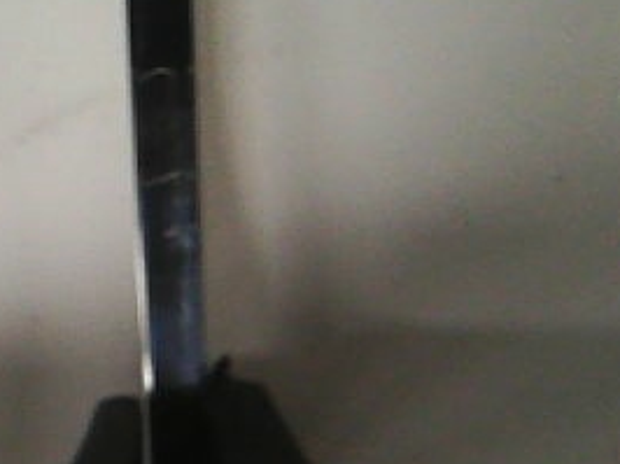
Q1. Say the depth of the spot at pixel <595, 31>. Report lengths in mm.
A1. 118 millimetres

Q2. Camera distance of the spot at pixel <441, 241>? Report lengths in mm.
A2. 122 millimetres

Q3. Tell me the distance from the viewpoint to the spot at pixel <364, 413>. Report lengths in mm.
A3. 125 millimetres

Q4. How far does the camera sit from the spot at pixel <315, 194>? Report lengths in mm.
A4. 122 millimetres

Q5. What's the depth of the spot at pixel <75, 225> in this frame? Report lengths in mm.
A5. 124 millimetres

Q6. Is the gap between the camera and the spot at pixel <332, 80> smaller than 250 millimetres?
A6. yep

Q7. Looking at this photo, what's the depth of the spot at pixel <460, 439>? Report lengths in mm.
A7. 124 millimetres

